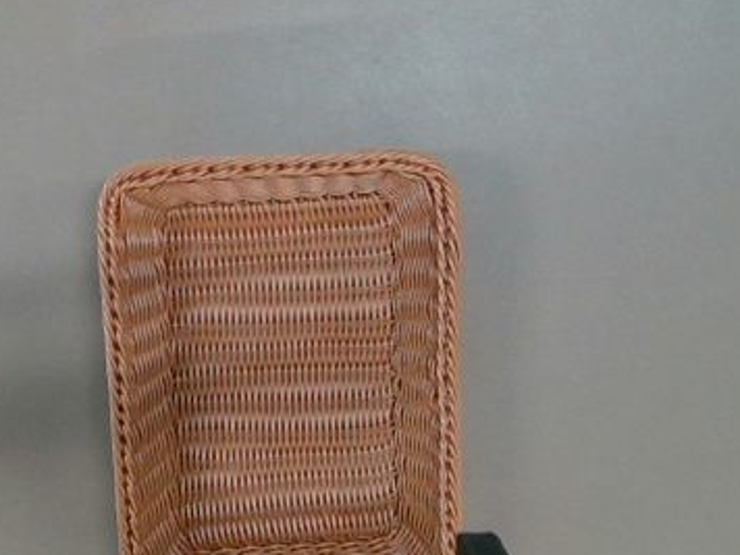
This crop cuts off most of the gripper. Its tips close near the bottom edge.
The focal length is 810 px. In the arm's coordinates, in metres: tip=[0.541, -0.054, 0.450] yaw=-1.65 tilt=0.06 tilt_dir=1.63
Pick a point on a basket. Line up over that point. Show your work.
Basket: pixel (279, 289)
Where the gripper would land: (290, 262)
Gap right in the picture ~ -0.008 m
Gap up in the picture ~ -0.020 m
Picture right, in the arm's axes = (cos(yaw), sin(yaw)) = (cos(-1.65), sin(-1.65)) = (-0.079, -0.997)
Picture up, in the arm's axes = (-sin(yaw), cos(yaw)) = (0.997, -0.079)
Move = gap right * picture right + gap up * picture up = -0.008 * (-0.079, -0.997) + (-0.020) * (0.997, -0.079) = (-0.019, 0.010) m
Goal = tip + move = (0.541, -0.054) + (-0.019, 0.010) = (0.522, -0.044) m
Length of the move = sqrt((-0.019)**2 + 0.010**2) = 0.021 m
Already lined up (within 0.02 m)? 0.021 >= 0.02, so no
